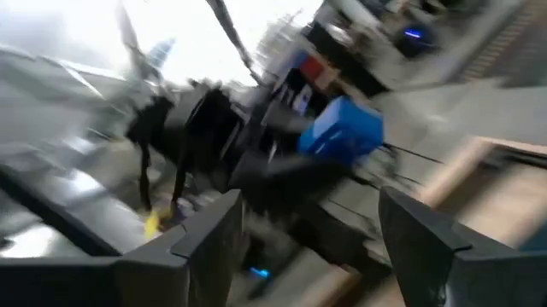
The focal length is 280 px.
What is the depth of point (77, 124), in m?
2.936
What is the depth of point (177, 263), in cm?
5.6
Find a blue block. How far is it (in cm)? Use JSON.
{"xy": [343, 136], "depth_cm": 17.7}
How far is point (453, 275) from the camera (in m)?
0.064
